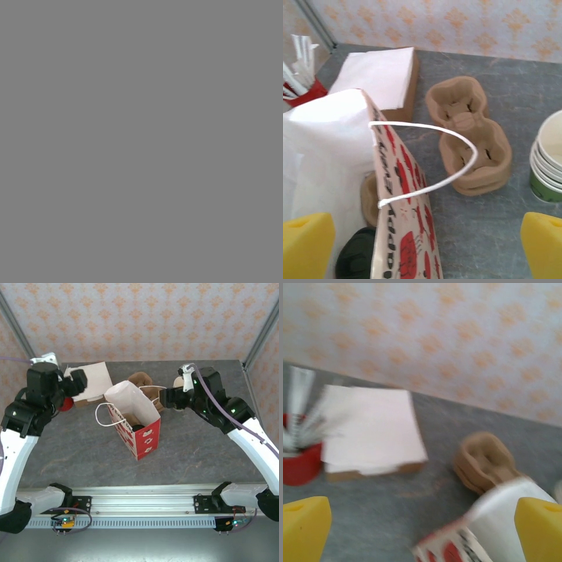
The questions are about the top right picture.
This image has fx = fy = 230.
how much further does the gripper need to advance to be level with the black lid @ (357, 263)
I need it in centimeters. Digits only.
11.4

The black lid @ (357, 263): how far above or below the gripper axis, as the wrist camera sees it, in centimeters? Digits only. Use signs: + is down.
19.0

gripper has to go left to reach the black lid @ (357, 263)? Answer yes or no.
Yes.

